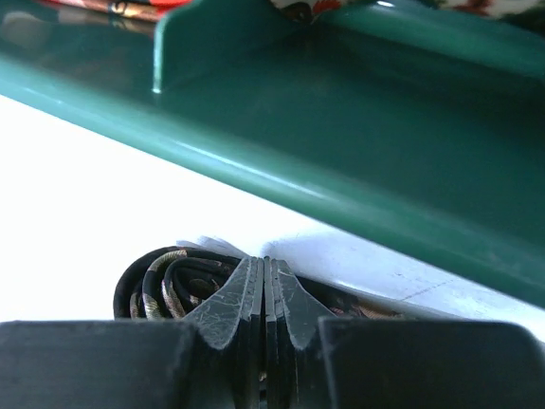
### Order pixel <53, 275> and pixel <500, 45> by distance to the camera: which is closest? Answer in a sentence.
Of pixel <53, 275> and pixel <500, 45>, the camera is closer to pixel <500, 45>.

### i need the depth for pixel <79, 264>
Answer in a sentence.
Pixel <79, 264> appears at a camera distance of 217 mm.

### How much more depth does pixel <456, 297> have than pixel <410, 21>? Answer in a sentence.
The front-to-back separation from pixel <410, 21> back to pixel <456, 297> is 42 mm.

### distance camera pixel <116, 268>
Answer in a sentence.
Measured from the camera, pixel <116, 268> is 204 mm away.

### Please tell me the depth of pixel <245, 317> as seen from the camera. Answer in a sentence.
The distance from the camera to pixel <245, 317> comes out to 80 mm.

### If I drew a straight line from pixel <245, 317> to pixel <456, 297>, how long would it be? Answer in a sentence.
The straight-line distance between pixel <245, 317> and pixel <456, 297> is 90 mm.

